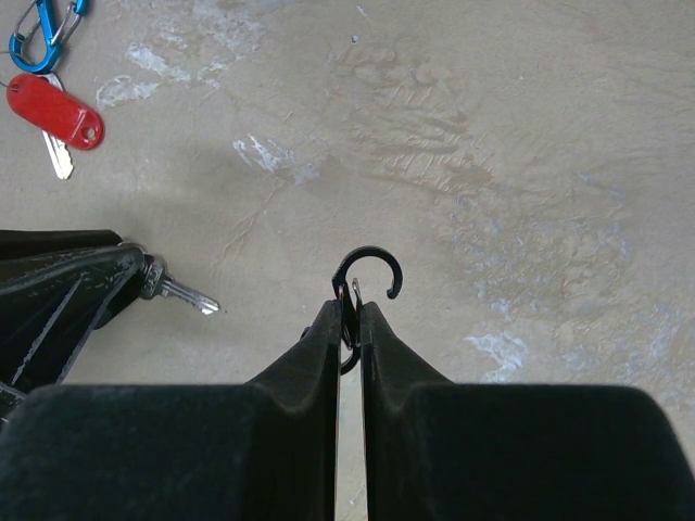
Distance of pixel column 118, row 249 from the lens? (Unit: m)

Roughly 0.197 meters.

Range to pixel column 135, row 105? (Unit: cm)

21.3 centimeters from the camera.

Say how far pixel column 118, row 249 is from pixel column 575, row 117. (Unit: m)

About 0.225 meters, straight-line.

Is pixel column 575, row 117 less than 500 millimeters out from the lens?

yes

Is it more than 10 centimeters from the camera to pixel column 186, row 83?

yes

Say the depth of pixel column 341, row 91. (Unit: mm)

The depth is 207 millimeters.

